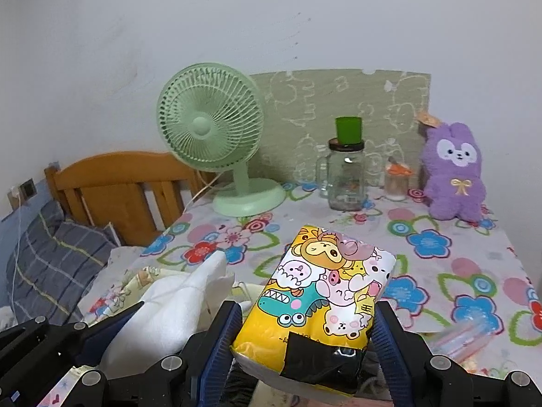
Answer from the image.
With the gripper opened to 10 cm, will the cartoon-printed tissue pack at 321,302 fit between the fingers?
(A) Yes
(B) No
(A) Yes

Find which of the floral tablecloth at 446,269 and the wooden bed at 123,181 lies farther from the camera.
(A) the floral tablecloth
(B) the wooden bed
(B) the wooden bed

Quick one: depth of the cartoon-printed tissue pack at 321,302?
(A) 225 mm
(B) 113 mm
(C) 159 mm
(B) 113 mm

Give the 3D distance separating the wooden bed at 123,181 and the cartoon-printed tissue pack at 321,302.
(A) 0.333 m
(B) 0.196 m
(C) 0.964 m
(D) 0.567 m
(C) 0.964 m

